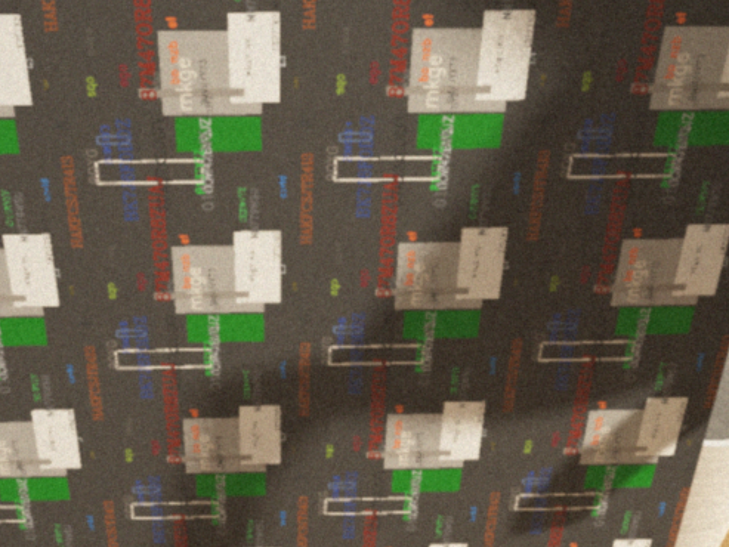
> how far between the spot at (250, 42) and the spot at (192, 532)
In inches, please. Digits only.
5.6
> the depth at the spot at (192, 532)? In inches, please. Digits only.
12.4
> Estimate the distance that separates the spot at (701, 460) and the spot at (429, 55). In inches, please. Digits only.
9.5
> Measure the spot at (469, 215) to the spot at (601, 314), straight line. In inches, please. Digits only.
1.7
> Can you tell how far the spot at (601, 314) is from the camera? In inches, please. Digits only.
11.2
> How far away from the viewer does the spot at (373, 252) sit? In inches, please. Digits only.
10.5
> Estimate how far from the lens the spot at (469, 215) is. In inches, please. Digits only.
10.4
